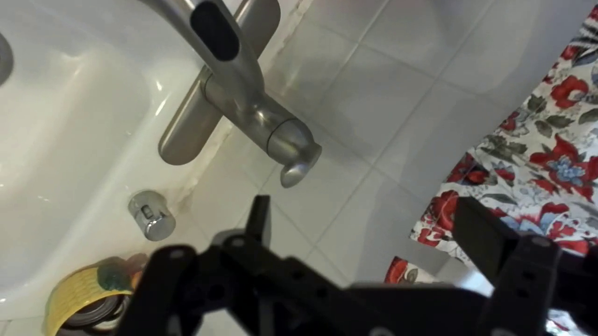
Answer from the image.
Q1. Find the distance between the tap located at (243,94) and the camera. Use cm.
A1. 27.9 centimeters

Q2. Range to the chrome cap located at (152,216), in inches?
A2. 17.8 inches

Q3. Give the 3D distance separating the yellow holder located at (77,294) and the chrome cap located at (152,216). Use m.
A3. 0.145 meters

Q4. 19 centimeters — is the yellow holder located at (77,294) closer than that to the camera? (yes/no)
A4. no

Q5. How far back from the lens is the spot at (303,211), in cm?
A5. 41.3 centimeters

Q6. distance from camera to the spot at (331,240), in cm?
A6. 38.4 centimeters

